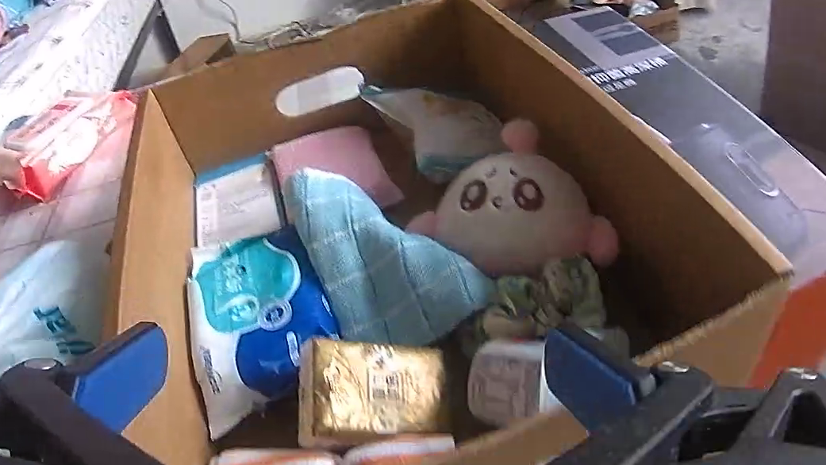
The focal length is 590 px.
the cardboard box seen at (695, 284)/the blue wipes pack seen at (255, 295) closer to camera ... The cardboard box
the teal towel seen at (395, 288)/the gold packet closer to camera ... The gold packet
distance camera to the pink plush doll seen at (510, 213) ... 0.334 m
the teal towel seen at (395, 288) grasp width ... 0.065 m
